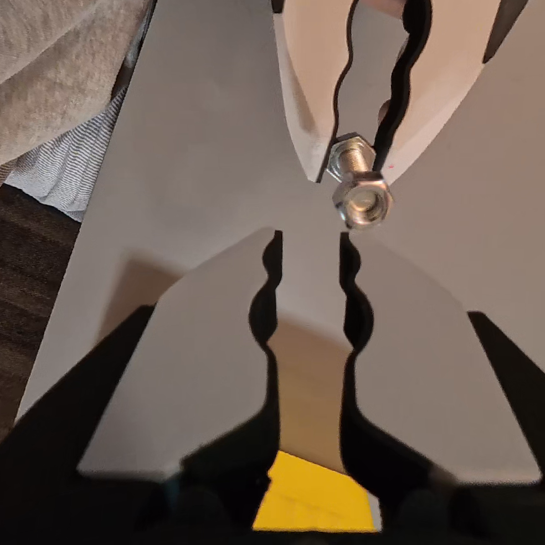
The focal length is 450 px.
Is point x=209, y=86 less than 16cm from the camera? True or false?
False.
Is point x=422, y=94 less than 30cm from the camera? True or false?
True.
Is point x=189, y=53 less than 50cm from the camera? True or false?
True.
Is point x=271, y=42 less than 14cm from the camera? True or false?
False.
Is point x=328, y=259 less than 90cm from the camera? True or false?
True.
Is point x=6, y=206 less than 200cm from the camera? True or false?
True.
